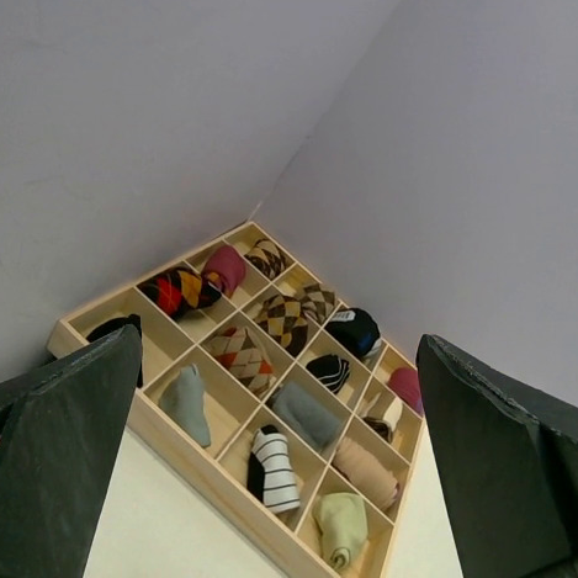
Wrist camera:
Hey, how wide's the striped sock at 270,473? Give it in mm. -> roughly 48mm
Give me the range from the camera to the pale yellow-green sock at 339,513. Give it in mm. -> roughly 553mm
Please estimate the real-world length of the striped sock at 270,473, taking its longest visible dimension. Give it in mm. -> roughly 95mm
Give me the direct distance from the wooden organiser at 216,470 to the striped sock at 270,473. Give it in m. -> roughly 0.069m
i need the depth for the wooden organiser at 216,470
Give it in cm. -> roughly 49.4cm
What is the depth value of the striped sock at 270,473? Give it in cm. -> roughly 53.4cm
